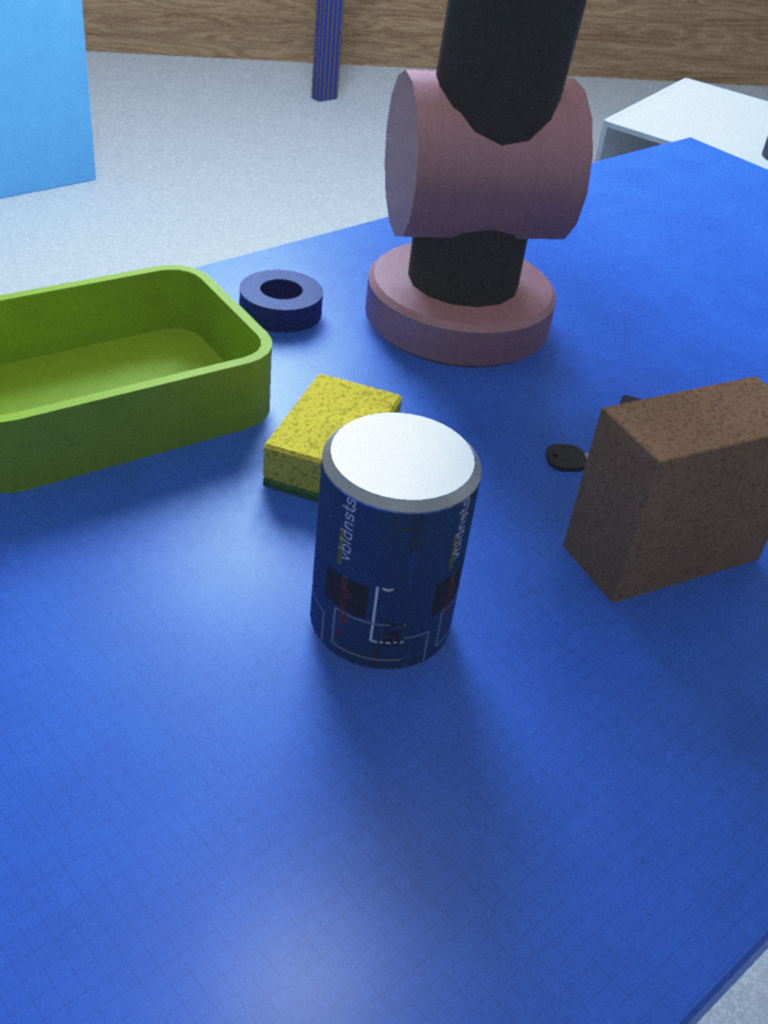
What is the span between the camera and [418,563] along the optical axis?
0.47 meters

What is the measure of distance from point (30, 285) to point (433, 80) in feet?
6.22

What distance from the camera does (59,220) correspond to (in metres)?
2.62

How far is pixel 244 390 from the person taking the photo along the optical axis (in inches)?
25.33

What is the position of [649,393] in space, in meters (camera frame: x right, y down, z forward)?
(0.192, -0.086, 0.746)

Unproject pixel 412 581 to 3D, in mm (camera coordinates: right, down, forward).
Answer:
(13, 32, 475)

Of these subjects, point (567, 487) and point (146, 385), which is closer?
point (146, 385)

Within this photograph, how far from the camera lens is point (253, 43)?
3739 millimetres

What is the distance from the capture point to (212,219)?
2.71 meters

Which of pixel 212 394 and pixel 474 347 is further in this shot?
pixel 474 347

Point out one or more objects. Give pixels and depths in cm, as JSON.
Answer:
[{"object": "key", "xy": [566, 457], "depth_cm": 66.8}, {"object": "can", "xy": [391, 538], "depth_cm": 45.7}]

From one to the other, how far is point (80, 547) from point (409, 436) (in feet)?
0.66

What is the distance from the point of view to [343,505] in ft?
1.50

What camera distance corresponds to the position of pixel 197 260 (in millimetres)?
2529

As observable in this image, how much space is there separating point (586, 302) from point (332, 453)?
44.6cm

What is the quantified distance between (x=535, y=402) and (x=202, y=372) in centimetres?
23.8

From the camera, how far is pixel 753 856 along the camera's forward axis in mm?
455

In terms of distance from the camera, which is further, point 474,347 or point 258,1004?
point 474,347
